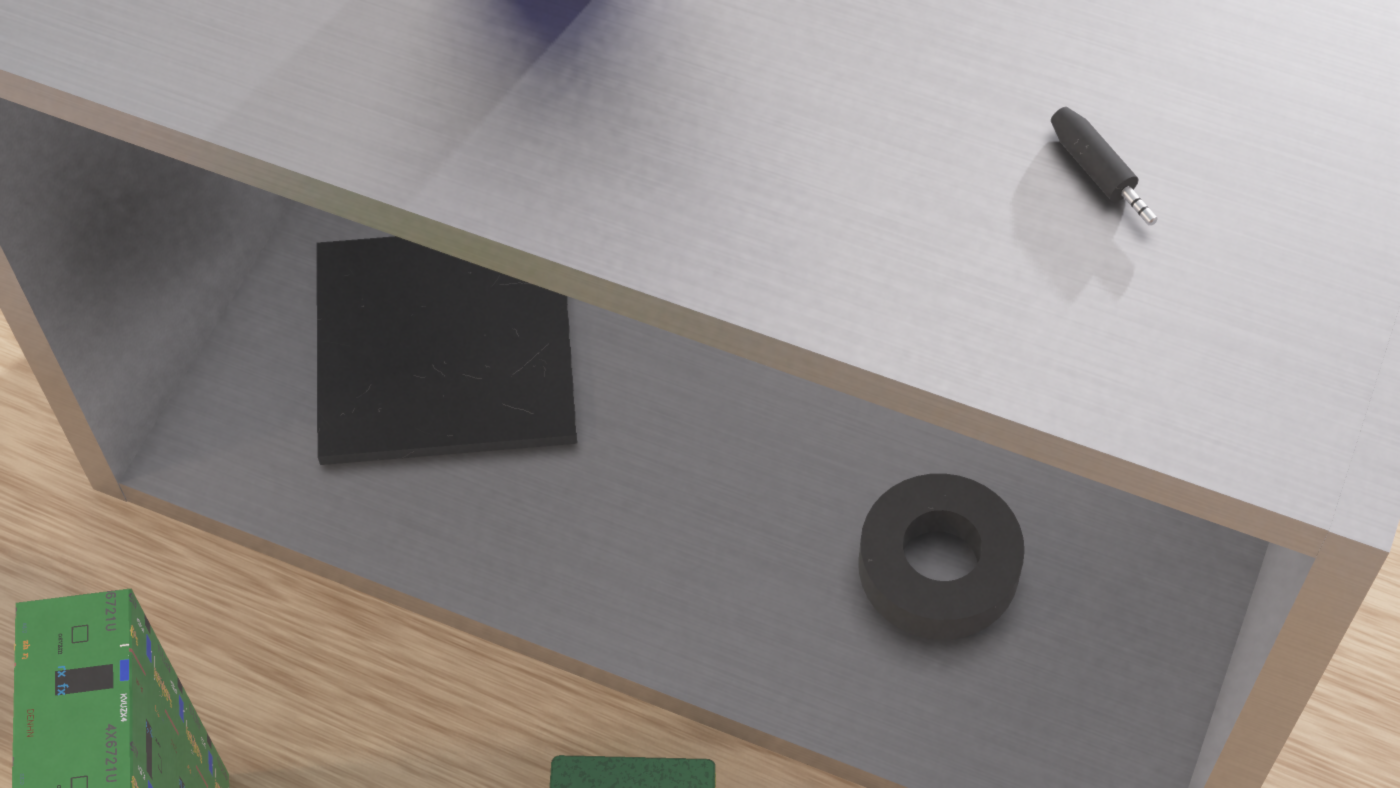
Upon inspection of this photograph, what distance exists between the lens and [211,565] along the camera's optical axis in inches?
38.12

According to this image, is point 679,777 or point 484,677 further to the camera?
point 484,677

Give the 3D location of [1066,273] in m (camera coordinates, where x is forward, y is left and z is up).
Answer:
(0.664, -0.106, 0.035)

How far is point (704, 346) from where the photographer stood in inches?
39.37

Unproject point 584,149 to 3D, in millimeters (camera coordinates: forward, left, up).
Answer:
(688, 35, 73)

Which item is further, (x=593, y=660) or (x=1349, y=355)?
(x=593, y=660)

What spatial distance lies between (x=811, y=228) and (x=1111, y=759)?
32.5 cm

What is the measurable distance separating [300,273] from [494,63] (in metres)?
0.340

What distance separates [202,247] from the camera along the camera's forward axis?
970 millimetres

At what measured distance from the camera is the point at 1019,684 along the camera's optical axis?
0.918 m

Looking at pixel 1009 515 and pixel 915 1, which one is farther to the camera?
pixel 1009 515

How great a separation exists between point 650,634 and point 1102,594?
0.607 feet

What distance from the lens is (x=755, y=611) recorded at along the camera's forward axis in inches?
36.83

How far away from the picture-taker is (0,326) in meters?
1.030

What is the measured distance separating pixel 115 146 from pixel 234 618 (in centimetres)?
20.8

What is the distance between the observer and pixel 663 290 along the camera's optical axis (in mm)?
663

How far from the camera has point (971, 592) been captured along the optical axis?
91.8cm
